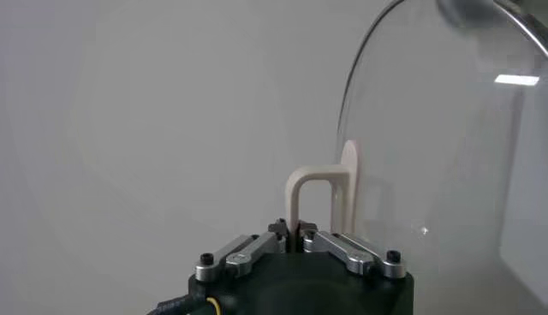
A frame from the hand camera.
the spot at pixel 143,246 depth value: 31 in.
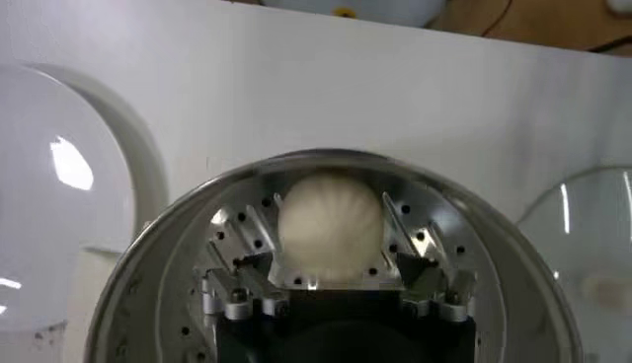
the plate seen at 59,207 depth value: 16 in.
